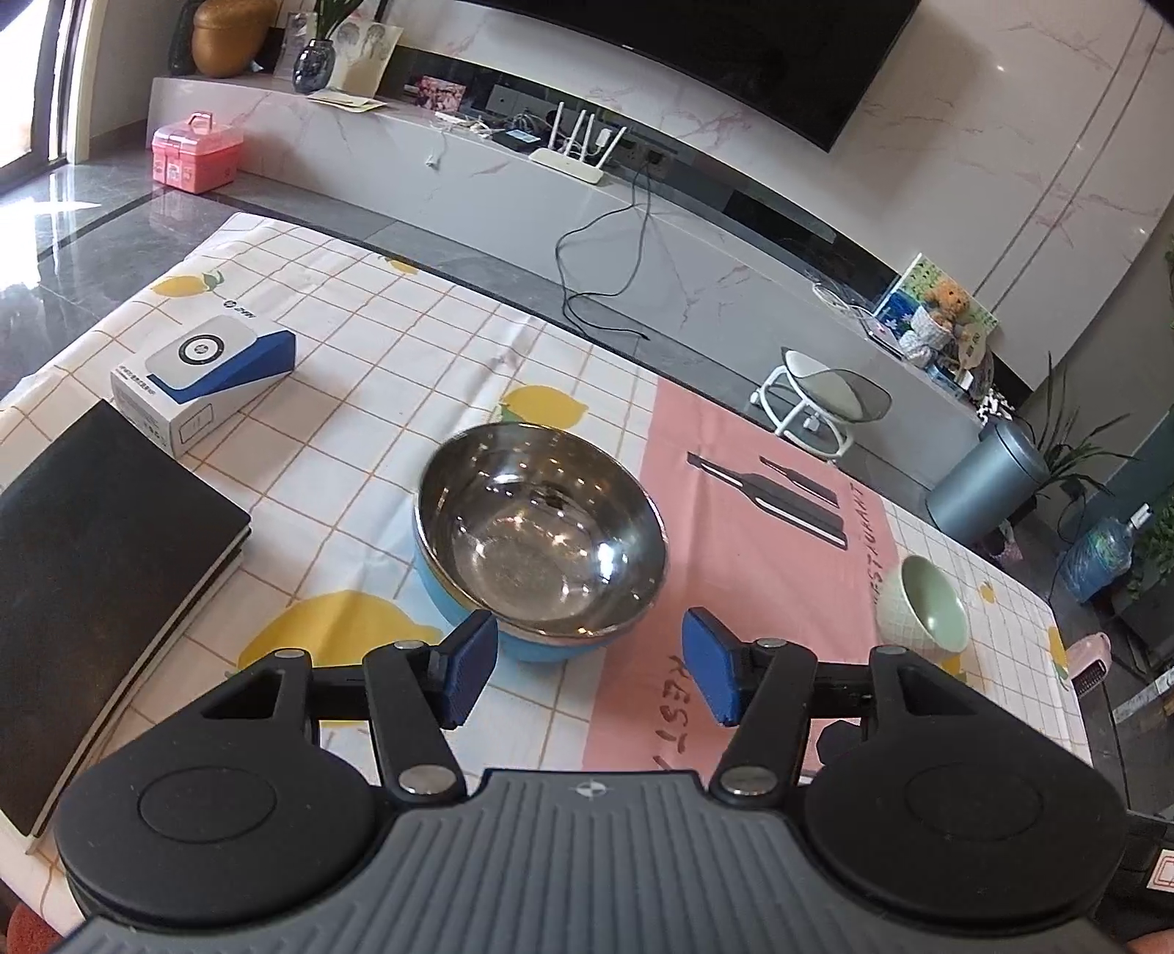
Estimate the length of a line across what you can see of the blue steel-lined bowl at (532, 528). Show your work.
Real size ≈ 12.1 cm
Opposite edges: (421, 479), (651, 603)
Size in the image = sqrt((651 - 421)^2 + (603 - 479)^2) = 261 px
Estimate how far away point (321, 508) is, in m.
0.287
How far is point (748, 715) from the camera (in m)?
0.075
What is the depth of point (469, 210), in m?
1.341
